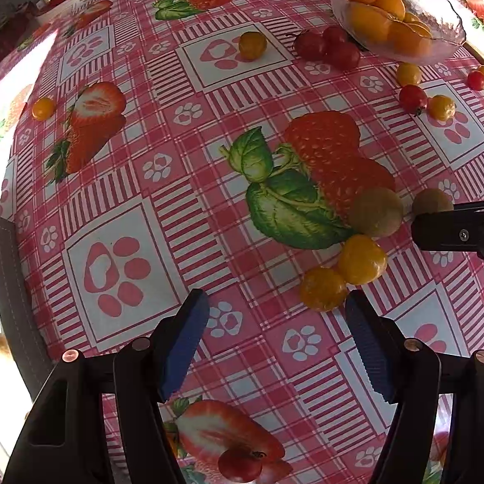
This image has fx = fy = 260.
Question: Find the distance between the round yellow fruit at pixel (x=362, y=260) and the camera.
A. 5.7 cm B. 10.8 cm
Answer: B.

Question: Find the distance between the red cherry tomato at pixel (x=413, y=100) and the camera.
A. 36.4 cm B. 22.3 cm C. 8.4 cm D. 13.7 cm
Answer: D.

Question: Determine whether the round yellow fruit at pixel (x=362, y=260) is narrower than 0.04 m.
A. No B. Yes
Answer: B.

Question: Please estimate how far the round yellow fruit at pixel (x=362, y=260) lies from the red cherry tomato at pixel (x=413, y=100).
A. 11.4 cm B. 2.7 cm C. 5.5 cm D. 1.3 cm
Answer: A.

